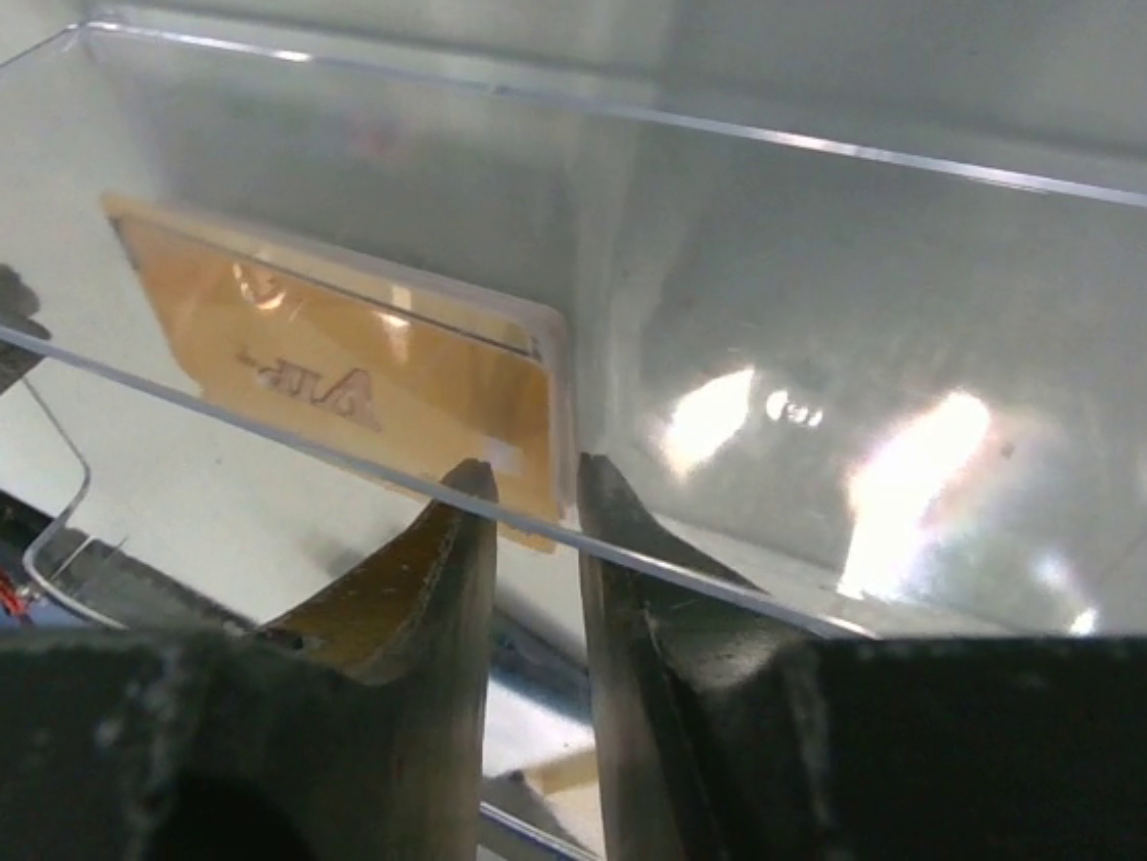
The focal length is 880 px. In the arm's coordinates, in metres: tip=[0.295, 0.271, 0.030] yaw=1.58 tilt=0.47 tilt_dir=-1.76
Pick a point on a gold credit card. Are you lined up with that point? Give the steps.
Gold credit card: at (354, 350)
Where the gripper would land: (543, 461)
Gap right in the picture: about -0.038 m
Gap up in the picture: about 0.009 m
Picture right, in the arm's axes = (cos(yaw), sin(yaw)) = (cos(1.58), sin(1.58)) = (-0.009, 1.000)
Picture up, in the arm's axes = (-sin(yaw), cos(yaw)) = (-1.000, -0.009)
Move = gap right * picture right + gap up * picture up = -0.038 * (-0.009, 1.000) + 0.009 * (-1.000, -0.009) = (-0.009, -0.038) m
Target = tip + move = (0.295, 0.271) + (-0.009, -0.038) = (0.286, 0.233) m
Length of the move = sqrt((-0.009)^2 + (-0.038)^2) = 0.039 m
Lined up (within 0.02 m)? 0.039 >= 0.02, so no
